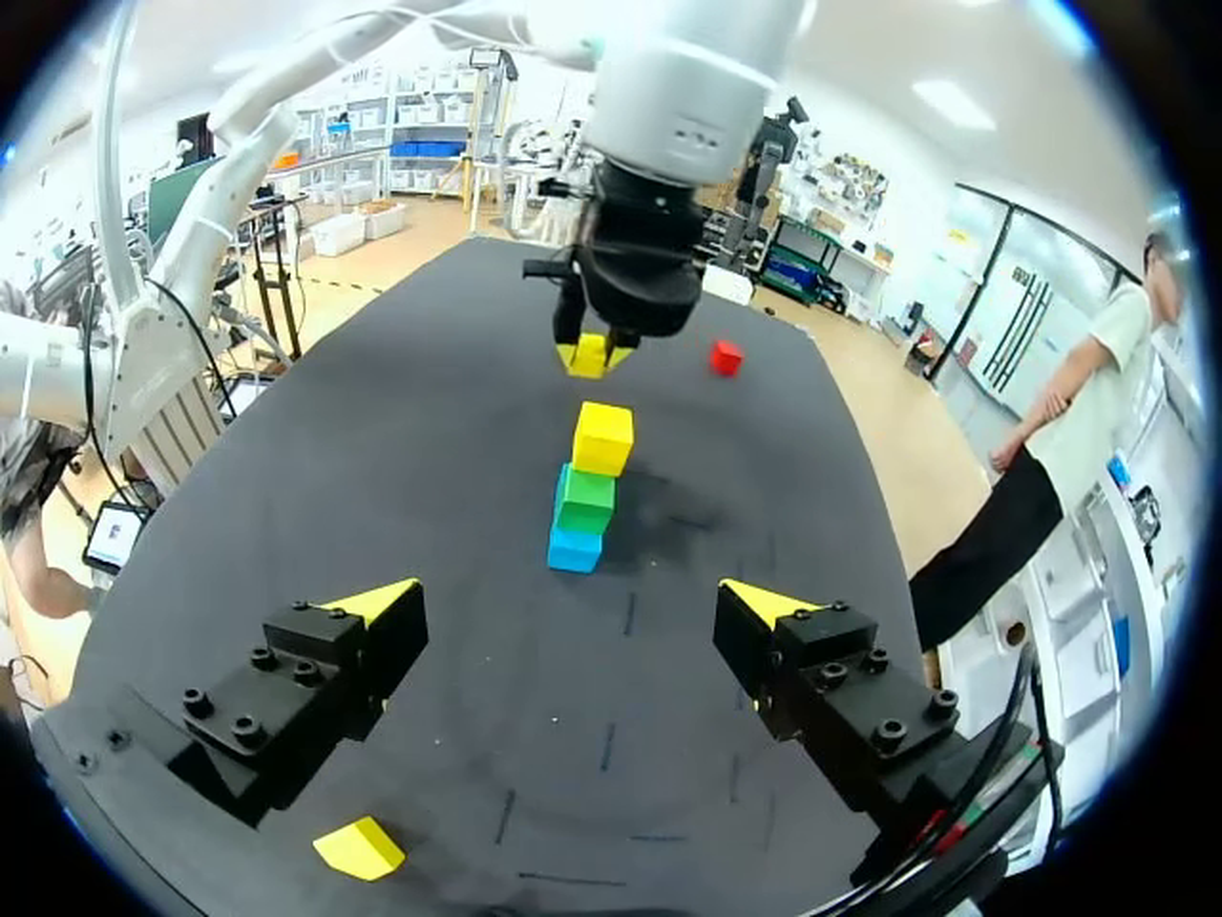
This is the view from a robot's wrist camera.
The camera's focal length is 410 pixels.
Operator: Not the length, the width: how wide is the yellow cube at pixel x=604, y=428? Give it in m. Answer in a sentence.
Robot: The yellow cube at pixel x=604, y=428 measures 0.033 meters across.
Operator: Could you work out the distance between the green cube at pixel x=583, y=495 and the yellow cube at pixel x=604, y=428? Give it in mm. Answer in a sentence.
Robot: The straight-line distance between the green cube at pixel x=583, y=495 and the yellow cube at pixel x=604, y=428 is 40 millimeters.
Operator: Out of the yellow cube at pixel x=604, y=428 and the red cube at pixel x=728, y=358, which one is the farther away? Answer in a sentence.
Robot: Between the red cube at pixel x=728, y=358 and the yellow cube at pixel x=604, y=428, the one that lies farther from the camera is the red cube.
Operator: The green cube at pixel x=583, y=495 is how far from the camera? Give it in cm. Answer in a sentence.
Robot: Looking through the camera, the green cube at pixel x=583, y=495 is about 23.3 centimeters away.
